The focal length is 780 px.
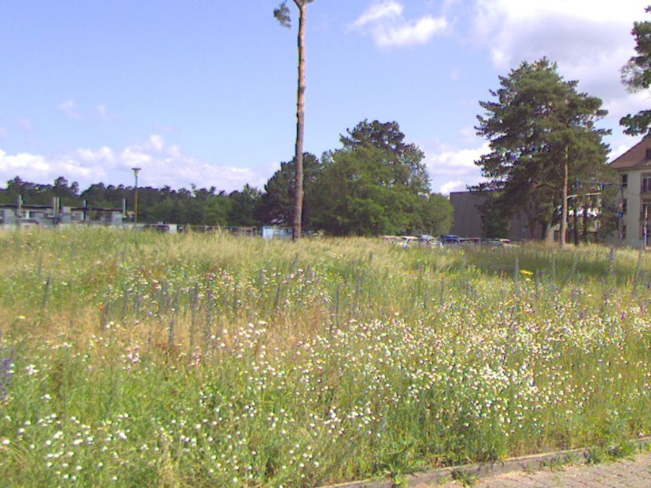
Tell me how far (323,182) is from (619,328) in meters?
72.3

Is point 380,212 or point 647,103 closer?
point 647,103

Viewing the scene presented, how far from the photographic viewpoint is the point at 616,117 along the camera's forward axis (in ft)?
196

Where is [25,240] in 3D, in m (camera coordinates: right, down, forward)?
(-9.83, -0.11, 26.63)

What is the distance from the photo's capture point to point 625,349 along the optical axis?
21.5ft

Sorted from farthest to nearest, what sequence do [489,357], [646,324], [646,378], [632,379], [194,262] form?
[194,262]
[646,324]
[646,378]
[632,379]
[489,357]

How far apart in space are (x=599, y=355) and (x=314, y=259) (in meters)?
10.1

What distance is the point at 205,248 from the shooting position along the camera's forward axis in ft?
50.0

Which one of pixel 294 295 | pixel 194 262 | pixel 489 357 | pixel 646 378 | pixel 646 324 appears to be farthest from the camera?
pixel 194 262

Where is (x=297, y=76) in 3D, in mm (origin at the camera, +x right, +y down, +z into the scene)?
(-1484, -9126, 44580)

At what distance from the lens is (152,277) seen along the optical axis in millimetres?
13873

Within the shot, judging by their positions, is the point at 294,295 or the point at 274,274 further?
the point at 274,274

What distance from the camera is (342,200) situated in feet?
249

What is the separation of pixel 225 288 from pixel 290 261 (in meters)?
2.34

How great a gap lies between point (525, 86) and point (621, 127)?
29.5ft

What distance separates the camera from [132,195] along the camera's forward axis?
5146cm

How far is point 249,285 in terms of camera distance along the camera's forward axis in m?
13.0

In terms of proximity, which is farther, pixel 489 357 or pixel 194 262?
pixel 194 262

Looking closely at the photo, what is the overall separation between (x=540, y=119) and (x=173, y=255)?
1761 inches

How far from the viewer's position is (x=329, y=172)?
7883cm

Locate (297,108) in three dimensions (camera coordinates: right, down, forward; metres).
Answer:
(-1.50, -7.38, 44.57)

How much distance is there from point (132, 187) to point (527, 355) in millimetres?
47958

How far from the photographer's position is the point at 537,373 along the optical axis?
6092mm
